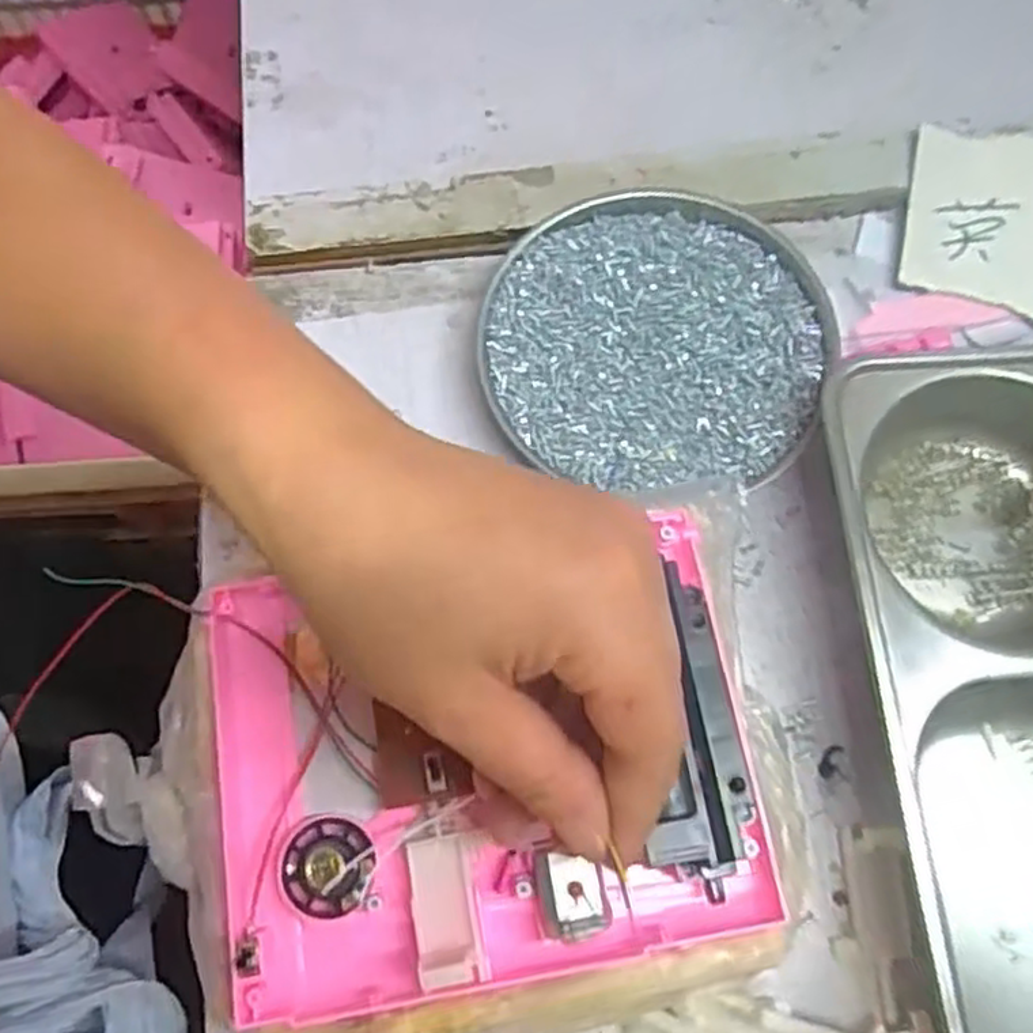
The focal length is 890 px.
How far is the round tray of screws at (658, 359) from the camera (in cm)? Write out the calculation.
Edges: (476, 339), (840, 339)
Real size ~ 14.2 cm
Size in pixels = 840 - 476 = 364 px
Depth = focal length * real size / size in pixels = 890 * 14.2 / 364 = 34.7 cm
